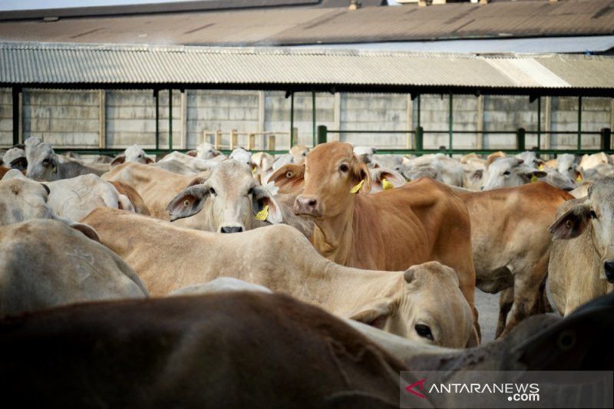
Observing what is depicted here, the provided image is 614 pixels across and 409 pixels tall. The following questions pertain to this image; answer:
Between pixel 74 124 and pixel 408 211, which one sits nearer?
pixel 408 211

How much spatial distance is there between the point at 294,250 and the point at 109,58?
4267 centimetres

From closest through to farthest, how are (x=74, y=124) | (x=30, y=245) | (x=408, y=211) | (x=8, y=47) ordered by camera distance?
(x=30, y=245) < (x=408, y=211) < (x=8, y=47) < (x=74, y=124)

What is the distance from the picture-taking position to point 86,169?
26.0 metres

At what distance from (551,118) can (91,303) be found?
6408 cm

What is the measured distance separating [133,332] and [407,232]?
32.2 feet

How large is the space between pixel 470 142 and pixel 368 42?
45.1ft

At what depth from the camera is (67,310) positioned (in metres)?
3.66

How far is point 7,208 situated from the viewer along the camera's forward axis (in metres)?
9.41

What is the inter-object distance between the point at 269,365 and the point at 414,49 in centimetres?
7128

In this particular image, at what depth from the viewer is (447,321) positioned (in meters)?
7.15

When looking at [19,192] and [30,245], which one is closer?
[30,245]

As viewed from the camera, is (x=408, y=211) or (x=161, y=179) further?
(x=161, y=179)

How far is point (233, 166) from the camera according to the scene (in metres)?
12.9

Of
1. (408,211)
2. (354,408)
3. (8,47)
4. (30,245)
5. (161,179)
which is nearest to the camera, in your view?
(354,408)

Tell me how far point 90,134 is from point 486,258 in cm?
4418

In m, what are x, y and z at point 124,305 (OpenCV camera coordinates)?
(-0.37, 0.20, 3.71)

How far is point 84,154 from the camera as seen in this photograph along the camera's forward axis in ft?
161

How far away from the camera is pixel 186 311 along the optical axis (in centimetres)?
374

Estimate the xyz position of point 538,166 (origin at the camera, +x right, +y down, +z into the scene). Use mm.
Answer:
(4626, -752, 36365)

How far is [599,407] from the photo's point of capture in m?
3.75

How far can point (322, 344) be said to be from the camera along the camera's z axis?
3.85m

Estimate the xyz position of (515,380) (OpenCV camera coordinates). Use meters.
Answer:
(0.47, 0.40, 4.11)
